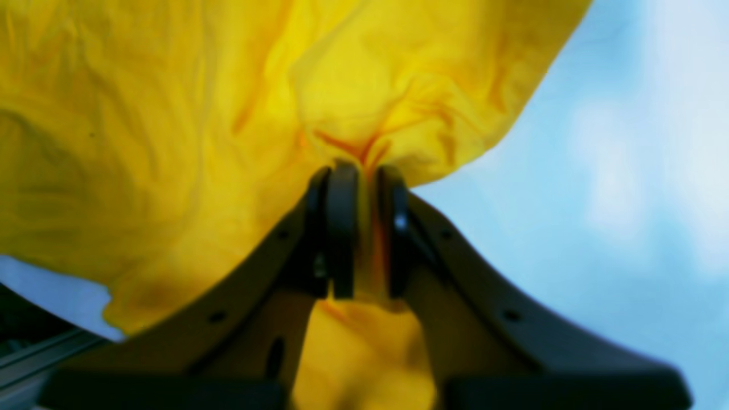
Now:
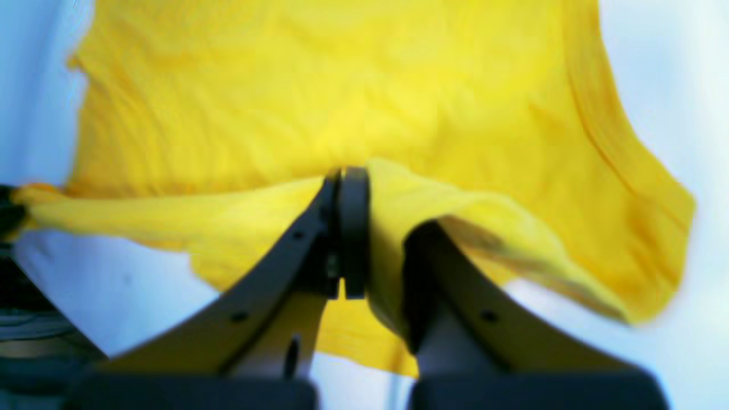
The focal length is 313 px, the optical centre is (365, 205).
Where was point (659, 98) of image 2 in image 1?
out of view
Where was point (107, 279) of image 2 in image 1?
out of view
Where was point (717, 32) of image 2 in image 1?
out of view
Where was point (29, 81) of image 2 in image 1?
out of view
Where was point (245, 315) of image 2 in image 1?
on the gripper
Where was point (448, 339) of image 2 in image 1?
on the gripper
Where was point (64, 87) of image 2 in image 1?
out of view
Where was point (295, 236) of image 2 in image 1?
on the gripper
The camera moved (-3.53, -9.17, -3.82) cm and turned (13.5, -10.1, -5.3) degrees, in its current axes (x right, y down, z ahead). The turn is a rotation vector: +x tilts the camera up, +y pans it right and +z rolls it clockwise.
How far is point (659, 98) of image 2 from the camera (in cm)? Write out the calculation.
Same point in image 1: out of view, so can't triangulate
Estimated depth ≈ 16.0 cm
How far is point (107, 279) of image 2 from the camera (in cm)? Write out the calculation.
Same point in image 1: out of view, so can't triangulate
Estimated depth ≈ 38.7 cm
